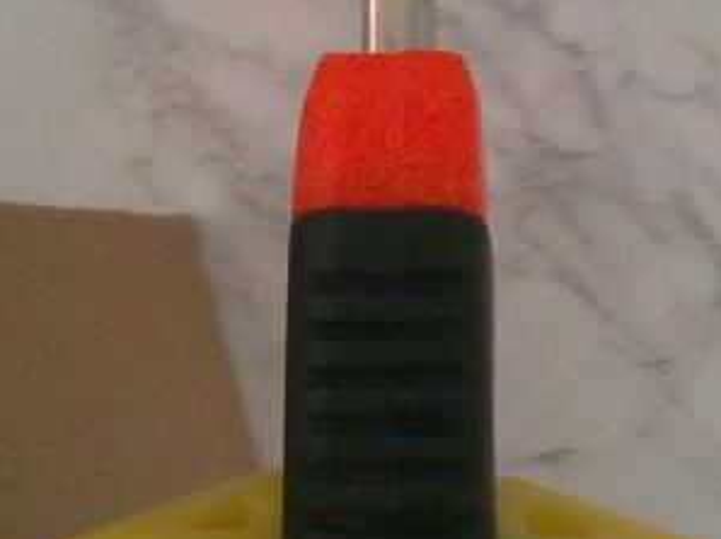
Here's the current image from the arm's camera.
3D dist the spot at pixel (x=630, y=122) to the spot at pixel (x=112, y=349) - 12 cm.
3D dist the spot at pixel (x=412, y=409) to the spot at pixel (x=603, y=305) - 15 cm.
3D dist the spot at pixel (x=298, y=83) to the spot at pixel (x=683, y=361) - 11 cm.
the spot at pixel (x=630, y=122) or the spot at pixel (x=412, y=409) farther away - The spot at pixel (x=630, y=122).
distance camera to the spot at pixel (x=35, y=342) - 16 cm.
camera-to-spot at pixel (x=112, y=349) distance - 18 cm.
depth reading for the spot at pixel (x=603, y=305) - 21 cm.
